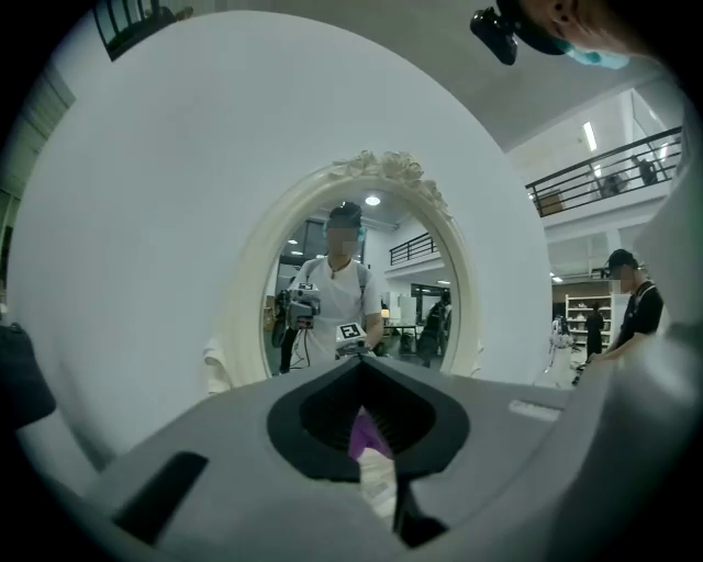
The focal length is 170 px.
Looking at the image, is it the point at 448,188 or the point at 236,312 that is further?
the point at 448,188

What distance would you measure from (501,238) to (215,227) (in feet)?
2.718

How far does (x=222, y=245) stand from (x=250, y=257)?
52 mm

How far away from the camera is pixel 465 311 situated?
38.1 cm

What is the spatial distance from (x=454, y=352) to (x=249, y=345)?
0.467m

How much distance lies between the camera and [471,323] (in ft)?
1.229

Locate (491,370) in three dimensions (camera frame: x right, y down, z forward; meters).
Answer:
(0.446, 0.304, 0.409)

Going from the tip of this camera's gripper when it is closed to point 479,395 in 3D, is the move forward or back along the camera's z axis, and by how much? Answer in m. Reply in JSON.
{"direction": "back", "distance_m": 0.058}

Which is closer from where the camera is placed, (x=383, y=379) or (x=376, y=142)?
(x=383, y=379)

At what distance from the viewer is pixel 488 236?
0.456 m

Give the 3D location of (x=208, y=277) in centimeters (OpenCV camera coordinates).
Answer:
(-22.6, -0.1, 20.8)

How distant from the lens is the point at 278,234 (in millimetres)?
239

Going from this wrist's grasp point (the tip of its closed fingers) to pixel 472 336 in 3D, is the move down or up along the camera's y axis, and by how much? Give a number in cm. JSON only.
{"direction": "down", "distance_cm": 10.3}

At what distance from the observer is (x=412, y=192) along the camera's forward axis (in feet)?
1.107

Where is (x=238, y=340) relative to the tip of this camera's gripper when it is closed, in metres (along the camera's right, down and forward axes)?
(-0.185, 0.044, 0.106)

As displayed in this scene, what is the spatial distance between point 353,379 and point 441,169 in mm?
550

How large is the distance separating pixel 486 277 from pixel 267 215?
1.869ft

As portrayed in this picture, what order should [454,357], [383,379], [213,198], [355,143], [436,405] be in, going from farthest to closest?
1. [454,357]
2. [355,143]
3. [213,198]
4. [383,379]
5. [436,405]

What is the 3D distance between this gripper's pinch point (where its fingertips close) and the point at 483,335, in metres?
0.478

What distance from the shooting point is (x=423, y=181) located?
33.3 centimetres

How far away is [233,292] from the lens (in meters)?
0.220

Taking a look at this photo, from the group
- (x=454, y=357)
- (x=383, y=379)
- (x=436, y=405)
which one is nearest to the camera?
(x=436, y=405)

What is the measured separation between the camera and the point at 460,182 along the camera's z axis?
0.434 m

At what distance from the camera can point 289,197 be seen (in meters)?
0.245

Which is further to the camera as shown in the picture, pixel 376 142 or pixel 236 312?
pixel 376 142

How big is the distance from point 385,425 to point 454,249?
1.349 ft

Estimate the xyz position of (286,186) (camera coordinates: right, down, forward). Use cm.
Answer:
(-11.7, -15.6, 25.1)
